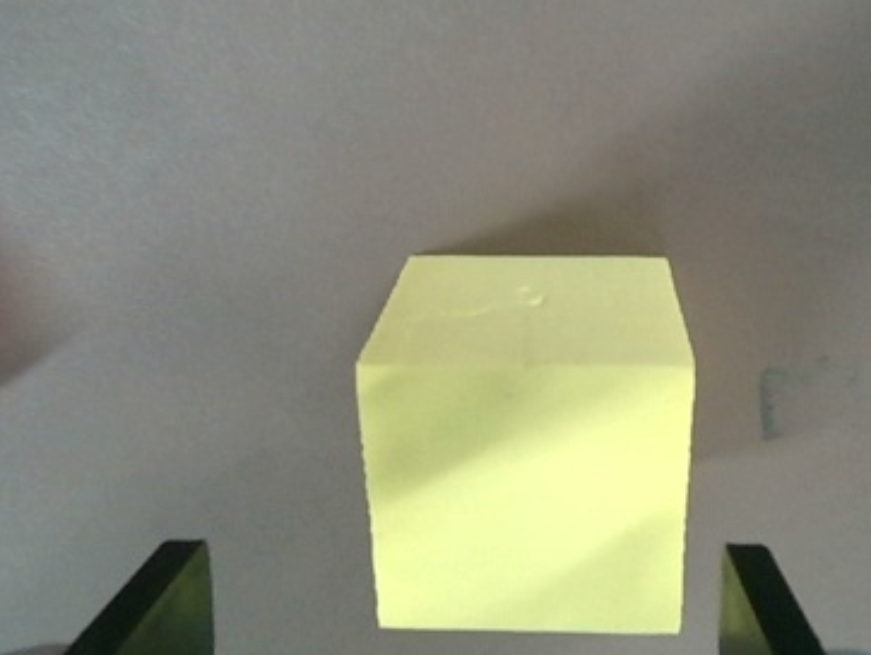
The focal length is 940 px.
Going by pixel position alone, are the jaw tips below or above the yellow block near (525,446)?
below
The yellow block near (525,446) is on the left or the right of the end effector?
right
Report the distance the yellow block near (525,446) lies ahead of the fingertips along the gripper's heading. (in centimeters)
about 1.3 cm
